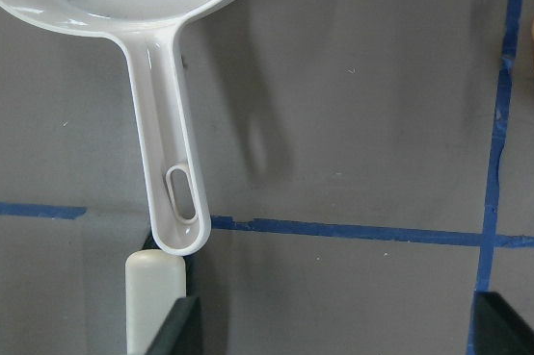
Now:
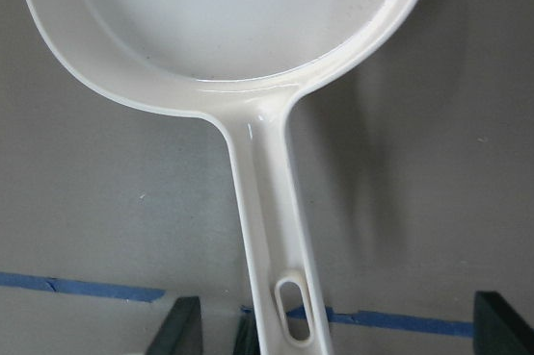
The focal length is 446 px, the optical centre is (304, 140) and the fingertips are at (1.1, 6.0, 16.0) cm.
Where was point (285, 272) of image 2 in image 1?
[175, 163]
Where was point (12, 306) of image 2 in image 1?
out of view
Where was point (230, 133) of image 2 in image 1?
[130, 50]
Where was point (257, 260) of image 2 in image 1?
[151, 153]
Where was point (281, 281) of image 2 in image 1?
[171, 169]
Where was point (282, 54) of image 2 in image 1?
[183, 1]
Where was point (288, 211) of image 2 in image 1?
[175, 112]
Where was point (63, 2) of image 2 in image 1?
out of view
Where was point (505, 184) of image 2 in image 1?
[370, 108]
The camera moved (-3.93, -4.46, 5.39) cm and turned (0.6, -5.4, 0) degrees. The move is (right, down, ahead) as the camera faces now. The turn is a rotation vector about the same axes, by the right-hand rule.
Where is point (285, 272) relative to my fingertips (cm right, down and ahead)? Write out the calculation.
In image 1: (175, 163)
Lens distortion: small
Corrected for the turn = (175, 163) rotated by (-0.6, 5.4, 0) degrees = (219, 167)
Disparity in y = 167 - 272 = -105 px
Pixels from centre = 167 - 140 = 27 px
Depth = (focal length × move down - pixels from centre × move ahead) / disparity = (446 × (-4.46) - 27 × 5.39) / (-105) = (-1989.16 - 145.53) / (-105) = -2134.69 / (-105) = 20.3 cm
Right of the camera = (x - centre x) × depth / focal length = (285 - 304) × 20.3 / 446 = -0.9 cm
Down from the camera = (y - centre y) × depth / focal length = (272 - 140) × 20.3 / 446 = 6.0 cm
From the fingertips = (right, down, depth) - fingertips = (-0.9, 6.0, 20.3) - (1.1, 6.0, 16.0) = (-2.0, 0.0, 4.3) cm
Between the fingers? no
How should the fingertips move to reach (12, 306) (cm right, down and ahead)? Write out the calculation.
In image 1: out of view, so can't triangulate
Depth ≈ 30.8 cm
Right of the camera ≈ -20.4 cm
Down from the camera ≈ 11.6 cm
From the fingertips = (right, down, depth) - fingertips = (-20.4, 11.6, 30.8) - (1.1, 6.0, 16.0) = (-21.5, 5.6, 14.8) cm
Between the fingers? no
